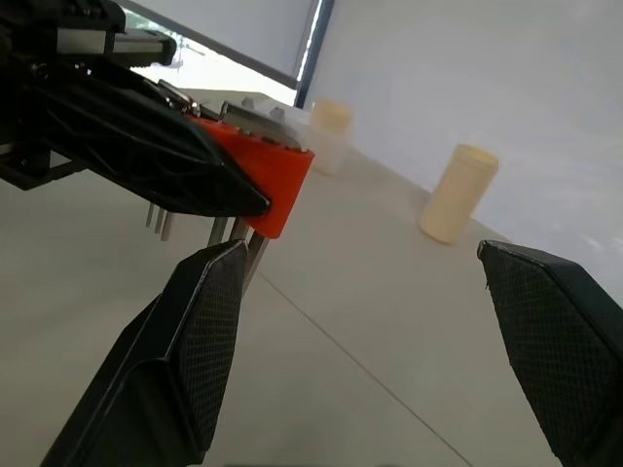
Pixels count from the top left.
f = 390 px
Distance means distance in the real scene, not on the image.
The direct distance between the spot at pixel column 113, row 39 and the spot at pixel column 99, row 380 works out to 125 mm.
A string stretched from the spot at pixel column 593, row 449 to the spot at pixel column 271, row 137 would measure 109 mm.
The spot at pixel column 128, row 143 lies at roughly 107 mm from the camera.
Looking through the camera, the spot at pixel column 113, row 39 is about 133 mm away.
Of the spot at pixel column 271, row 137 and the spot at pixel column 337, row 371, the one sitting further away is the spot at pixel column 337, row 371.
